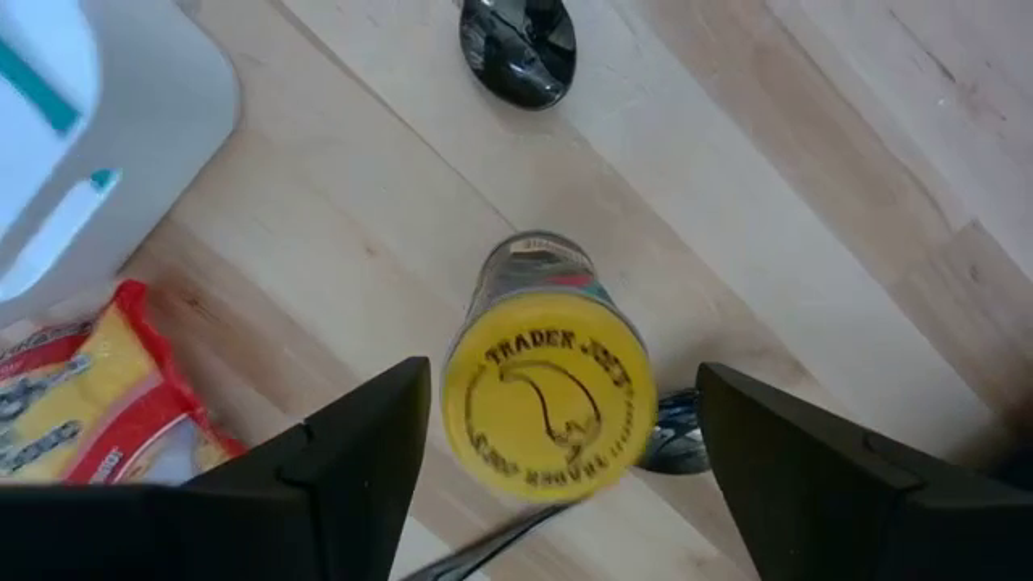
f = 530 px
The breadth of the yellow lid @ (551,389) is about 4.7 cm.
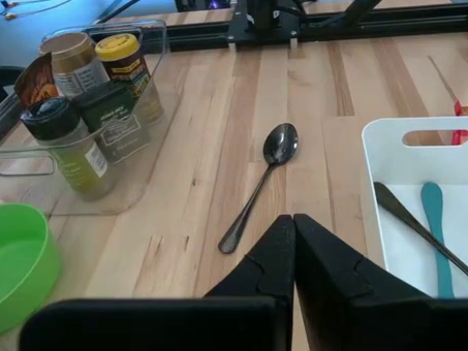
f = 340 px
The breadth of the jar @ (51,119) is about 3.8 cm.
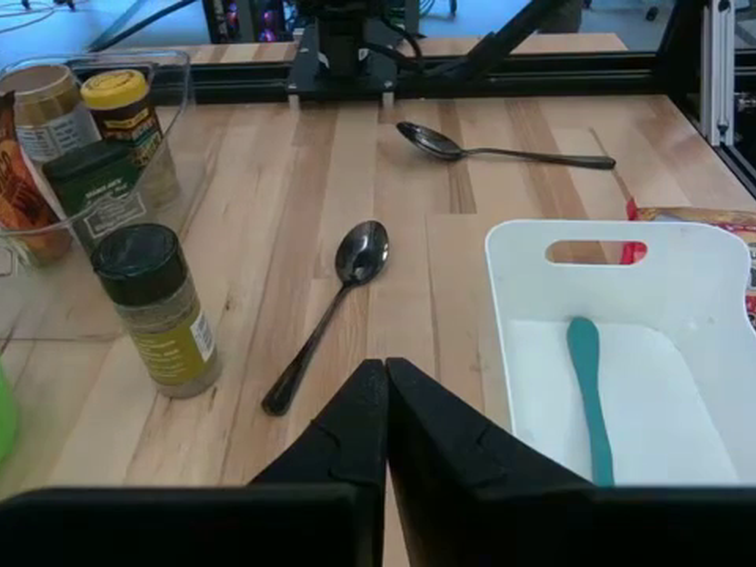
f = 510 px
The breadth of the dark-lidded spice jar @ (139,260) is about 3.9 cm.
